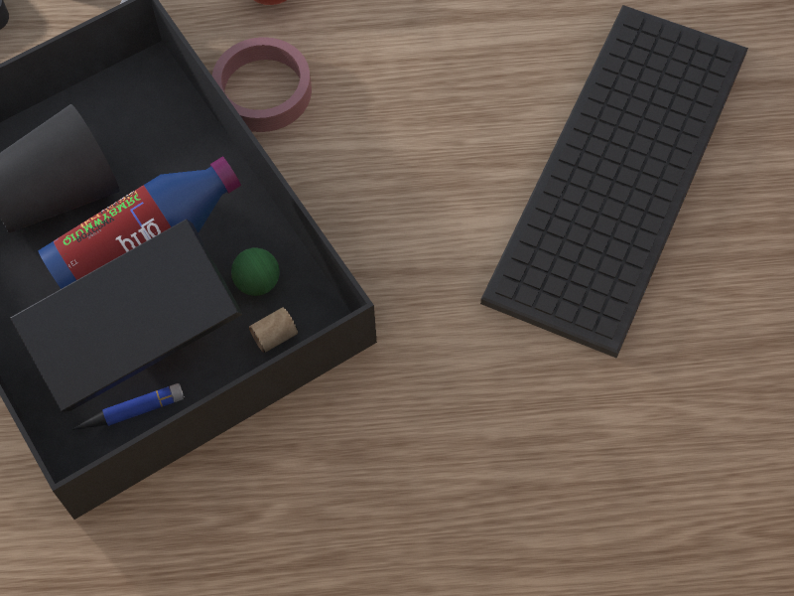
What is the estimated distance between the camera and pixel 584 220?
125.8 cm

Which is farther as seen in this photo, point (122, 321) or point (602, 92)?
point (602, 92)

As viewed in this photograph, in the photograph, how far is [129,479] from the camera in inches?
45.52

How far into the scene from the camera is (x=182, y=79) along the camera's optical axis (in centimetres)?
135.3

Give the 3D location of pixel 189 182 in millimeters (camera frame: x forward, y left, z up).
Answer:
(1180, 178, 99)

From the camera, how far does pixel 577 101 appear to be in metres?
1.320

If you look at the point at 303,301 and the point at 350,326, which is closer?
the point at 350,326

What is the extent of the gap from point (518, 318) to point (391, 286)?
0.389 feet

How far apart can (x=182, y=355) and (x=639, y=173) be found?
1.482 ft

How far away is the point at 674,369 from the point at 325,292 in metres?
0.317

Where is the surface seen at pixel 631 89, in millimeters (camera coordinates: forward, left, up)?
(1321, -225, 199)

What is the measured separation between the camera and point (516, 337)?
1225 millimetres

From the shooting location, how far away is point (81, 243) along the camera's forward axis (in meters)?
1.160

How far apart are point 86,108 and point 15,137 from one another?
0.240 feet

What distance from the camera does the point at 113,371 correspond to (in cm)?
112.4

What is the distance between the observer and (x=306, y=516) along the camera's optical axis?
3.791 feet

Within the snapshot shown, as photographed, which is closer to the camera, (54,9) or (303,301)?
(303,301)

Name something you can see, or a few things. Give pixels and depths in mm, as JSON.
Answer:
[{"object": "box", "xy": [126, 316], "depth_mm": 1126}, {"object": "bottle", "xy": [138, 220], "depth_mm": 1164}]
